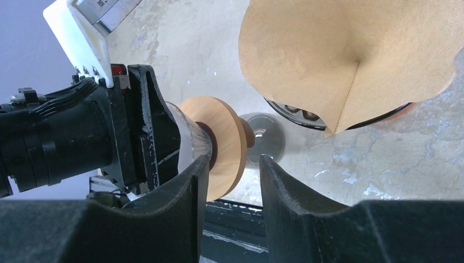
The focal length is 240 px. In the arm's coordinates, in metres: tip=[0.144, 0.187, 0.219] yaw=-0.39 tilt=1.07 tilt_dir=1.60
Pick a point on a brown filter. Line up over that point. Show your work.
Brown filter: pixel (343, 59)
Where the gripper would land: (329, 150)
Offset right in the image: about 0.050 m
Offset up in the image: about 0.073 m
Image right, in the arm's axes = (cos(yaw), sin(yaw)) = (cos(-0.39), sin(-0.39)) = (0.925, -0.380)
Image up, in the arm's axes = (-sin(yaw), cos(yaw)) = (0.380, 0.925)
Move = offset right * image right + offset up * image up = 0.050 * (0.925, -0.380) + 0.073 * (0.380, 0.925) = (0.074, 0.049) m
New position = tip + move = (0.144, 0.187) + (0.074, 0.049) = (0.218, 0.236) m
Distance to move = sqrt(0.074^2 + 0.049^2) = 0.089 m
Lined up already (within 0.02 m)? 0.089 >= 0.02, so no
